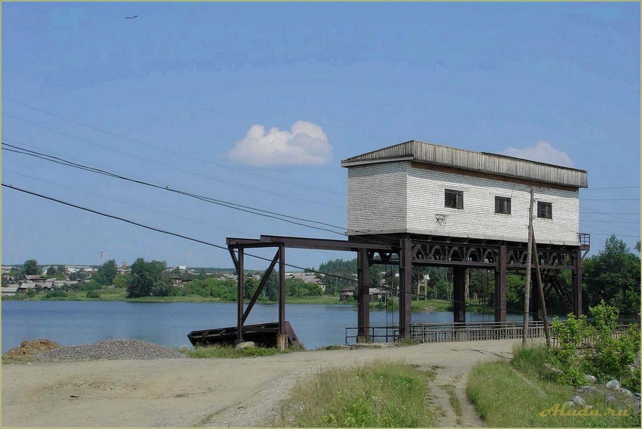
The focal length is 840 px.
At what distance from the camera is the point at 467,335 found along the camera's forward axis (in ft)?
147

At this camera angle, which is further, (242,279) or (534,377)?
(242,279)

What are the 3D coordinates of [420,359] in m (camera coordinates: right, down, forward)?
(4.04, 5.89, 34.16)

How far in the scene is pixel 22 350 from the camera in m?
35.8

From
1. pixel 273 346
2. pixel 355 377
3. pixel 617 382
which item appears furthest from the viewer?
pixel 273 346

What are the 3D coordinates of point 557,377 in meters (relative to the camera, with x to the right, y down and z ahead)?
(8.72, 6.01, 31.06)

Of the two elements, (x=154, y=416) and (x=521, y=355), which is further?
(x=521, y=355)

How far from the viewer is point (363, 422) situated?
2034 centimetres

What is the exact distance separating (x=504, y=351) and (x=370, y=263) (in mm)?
8608

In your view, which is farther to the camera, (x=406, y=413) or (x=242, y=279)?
(x=242, y=279)

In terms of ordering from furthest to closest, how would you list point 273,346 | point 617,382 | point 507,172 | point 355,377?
1. point 507,172
2. point 273,346
3. point 617,382
4. point 355,377

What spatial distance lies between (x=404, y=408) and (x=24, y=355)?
19504 mm

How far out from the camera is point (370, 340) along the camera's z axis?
41875 millimetres

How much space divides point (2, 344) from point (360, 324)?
37.9m

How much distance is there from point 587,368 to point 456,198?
14.6 m

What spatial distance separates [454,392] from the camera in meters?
27.0

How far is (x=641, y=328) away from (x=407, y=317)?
618 inches

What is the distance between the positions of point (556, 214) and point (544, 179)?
8.30ft

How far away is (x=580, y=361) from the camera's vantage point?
110 ft

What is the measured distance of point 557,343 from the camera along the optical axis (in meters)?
40.3

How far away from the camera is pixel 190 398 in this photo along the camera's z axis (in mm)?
25719

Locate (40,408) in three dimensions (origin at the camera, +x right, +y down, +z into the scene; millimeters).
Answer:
(-8153, 5632, 24453)

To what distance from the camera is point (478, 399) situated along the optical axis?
971 inches
